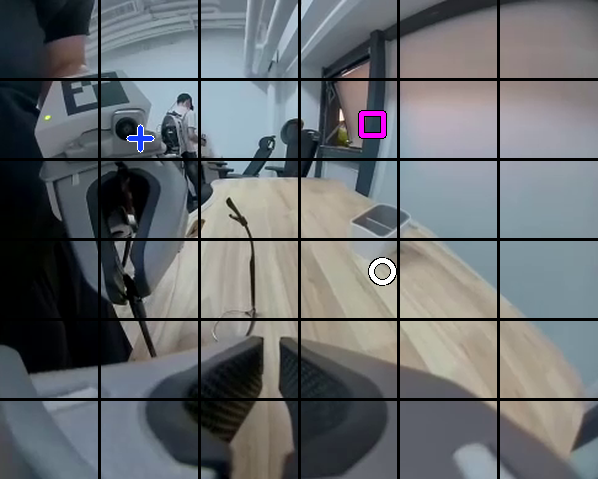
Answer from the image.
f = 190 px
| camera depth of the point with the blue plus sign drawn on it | 4.0 inches |
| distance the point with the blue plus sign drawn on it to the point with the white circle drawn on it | 16.5 inches |
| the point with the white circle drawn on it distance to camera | 14.5 inches |
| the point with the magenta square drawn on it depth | 44.4 inches |
